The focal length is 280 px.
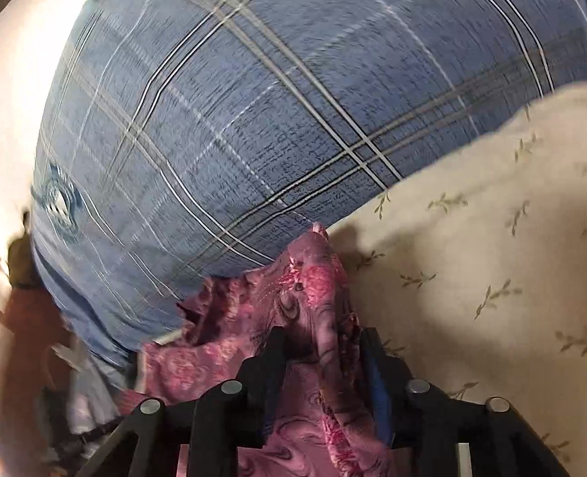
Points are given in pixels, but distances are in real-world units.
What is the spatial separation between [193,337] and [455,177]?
302mm

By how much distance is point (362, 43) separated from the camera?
0.145m

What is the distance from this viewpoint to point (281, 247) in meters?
0.253

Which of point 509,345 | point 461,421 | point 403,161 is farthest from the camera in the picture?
point 403,161

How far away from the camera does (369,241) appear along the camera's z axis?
18.6 cm

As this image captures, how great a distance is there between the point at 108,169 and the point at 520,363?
0.385 metres

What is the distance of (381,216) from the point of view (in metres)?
0.188

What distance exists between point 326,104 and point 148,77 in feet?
0.538

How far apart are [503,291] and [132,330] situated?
57.3cm

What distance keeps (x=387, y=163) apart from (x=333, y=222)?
0.066m

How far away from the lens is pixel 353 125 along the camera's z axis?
17.8 centimetres

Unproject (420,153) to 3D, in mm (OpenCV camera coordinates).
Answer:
(88, -61, 175)

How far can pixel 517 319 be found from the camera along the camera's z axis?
0.088 m

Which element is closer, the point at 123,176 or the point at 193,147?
the point at 193,147

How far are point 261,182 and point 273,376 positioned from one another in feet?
0.539

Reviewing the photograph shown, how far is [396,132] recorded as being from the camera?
17.2cm

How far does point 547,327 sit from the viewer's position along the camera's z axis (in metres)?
0.075

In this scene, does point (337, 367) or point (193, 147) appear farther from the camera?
point (193, 147)

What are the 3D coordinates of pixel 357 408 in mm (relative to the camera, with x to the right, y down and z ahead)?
(27, 75, 103)

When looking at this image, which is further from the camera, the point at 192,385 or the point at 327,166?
the point at 192,385

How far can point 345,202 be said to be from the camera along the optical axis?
212mm

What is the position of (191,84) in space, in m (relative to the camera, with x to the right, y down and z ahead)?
(-0.085, -0.126, 0.190)

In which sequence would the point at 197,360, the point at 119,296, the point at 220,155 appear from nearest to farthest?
1. the point at 220,155
2. the point at 197,360
3. the point at 119,296
